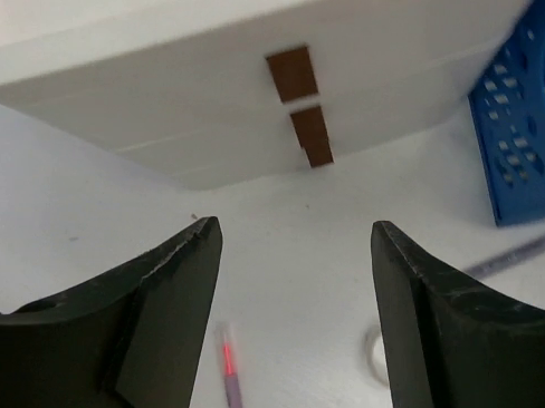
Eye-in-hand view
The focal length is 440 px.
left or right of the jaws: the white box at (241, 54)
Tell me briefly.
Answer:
left
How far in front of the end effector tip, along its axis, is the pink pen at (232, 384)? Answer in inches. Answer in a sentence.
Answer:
I'd say 0.7 inches.
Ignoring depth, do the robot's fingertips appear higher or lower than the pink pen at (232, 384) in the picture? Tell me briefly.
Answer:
In the picture, the robot's fingertips appear higher than the pink pen at (232, 384).
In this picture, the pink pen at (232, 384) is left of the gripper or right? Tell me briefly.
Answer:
left
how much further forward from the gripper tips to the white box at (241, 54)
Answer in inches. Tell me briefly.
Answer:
3.2 inches along the approach axis.
